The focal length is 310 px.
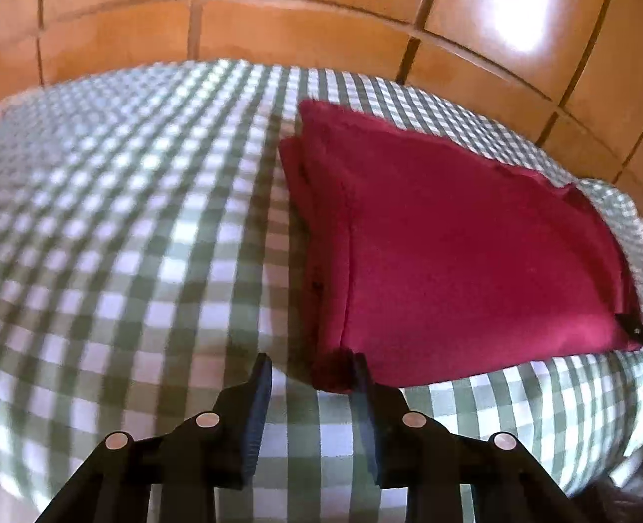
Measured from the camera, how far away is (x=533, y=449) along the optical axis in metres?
0.121

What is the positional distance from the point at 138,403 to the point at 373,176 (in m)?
0.179

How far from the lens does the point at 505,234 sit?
18.5cm

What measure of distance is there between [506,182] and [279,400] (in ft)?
0.938

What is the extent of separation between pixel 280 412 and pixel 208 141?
23.3cm

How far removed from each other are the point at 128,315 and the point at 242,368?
64 millimetres

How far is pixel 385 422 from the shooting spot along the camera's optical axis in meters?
0.075

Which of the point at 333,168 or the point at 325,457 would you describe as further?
the point at 333,168

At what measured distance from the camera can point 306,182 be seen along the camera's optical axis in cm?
20.6

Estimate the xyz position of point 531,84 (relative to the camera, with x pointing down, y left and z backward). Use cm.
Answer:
(-39.1, -45.3, -46.3)

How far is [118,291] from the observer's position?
0.441ft

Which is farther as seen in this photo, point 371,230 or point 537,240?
point 537,240

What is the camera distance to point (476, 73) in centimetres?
47.0

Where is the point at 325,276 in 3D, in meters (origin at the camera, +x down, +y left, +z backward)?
(0.007, -0.002, -0.134)

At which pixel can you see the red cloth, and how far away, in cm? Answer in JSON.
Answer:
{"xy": [450, 263], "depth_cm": 14.9}

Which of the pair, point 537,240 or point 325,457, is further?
point 537,240

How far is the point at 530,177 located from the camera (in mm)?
313

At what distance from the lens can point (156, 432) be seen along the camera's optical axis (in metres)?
0.097
